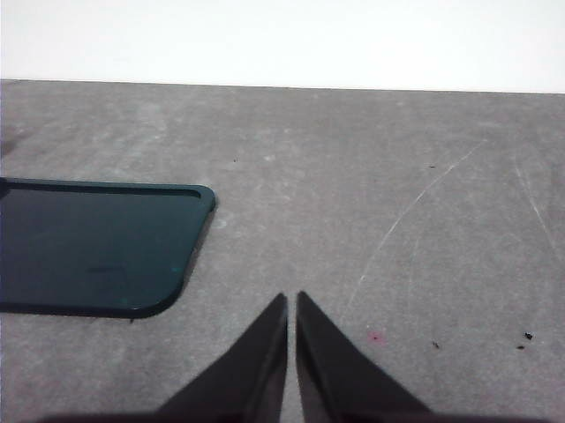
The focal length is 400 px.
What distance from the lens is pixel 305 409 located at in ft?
0.344

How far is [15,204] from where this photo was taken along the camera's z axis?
0.369 meters

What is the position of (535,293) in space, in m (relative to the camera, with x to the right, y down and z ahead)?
(0.176, 0.059, 0.286)

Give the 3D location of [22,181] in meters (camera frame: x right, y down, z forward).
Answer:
(-0.265, -0.029, 0.397)

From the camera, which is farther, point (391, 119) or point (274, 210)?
point (391, 119)

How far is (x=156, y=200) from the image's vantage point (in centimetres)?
37.7

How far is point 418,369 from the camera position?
9.19 inches

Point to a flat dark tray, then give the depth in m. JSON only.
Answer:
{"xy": [88, 248], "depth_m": 0.317}

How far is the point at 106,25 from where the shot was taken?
65.4 centimetres

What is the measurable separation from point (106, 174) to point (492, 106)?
1.848 ft

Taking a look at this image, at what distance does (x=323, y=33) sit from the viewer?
0.644m

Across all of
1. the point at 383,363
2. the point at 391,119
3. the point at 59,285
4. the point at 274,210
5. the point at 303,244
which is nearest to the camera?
the point at 383,363

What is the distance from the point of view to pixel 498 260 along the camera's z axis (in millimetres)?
317

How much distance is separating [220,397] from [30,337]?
0.778 feet

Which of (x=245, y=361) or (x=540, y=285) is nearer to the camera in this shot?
(x=245, y=361)

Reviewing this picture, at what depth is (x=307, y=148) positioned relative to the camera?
48.9cm

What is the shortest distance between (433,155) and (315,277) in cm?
26.1

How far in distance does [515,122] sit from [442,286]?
394 millimetres
